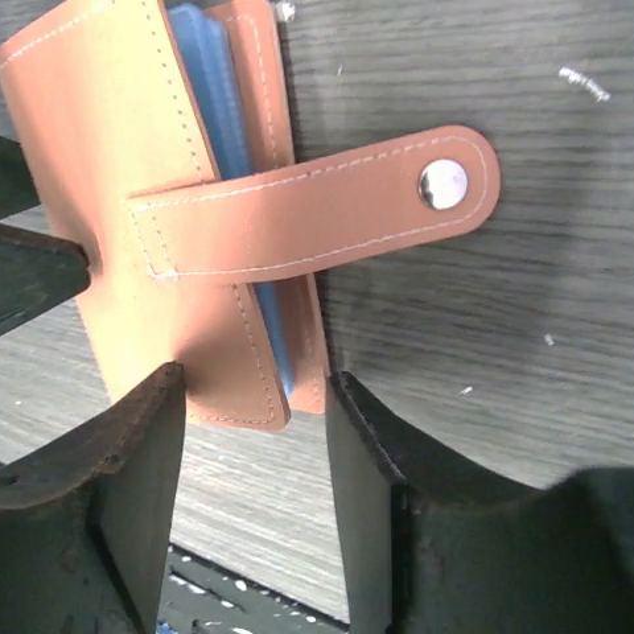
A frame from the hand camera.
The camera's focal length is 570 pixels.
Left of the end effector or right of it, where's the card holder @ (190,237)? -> Left, as far as I can tell.
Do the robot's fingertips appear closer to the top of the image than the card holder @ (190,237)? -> No.
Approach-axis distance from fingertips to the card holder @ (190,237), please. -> 0.012 metres ahead.
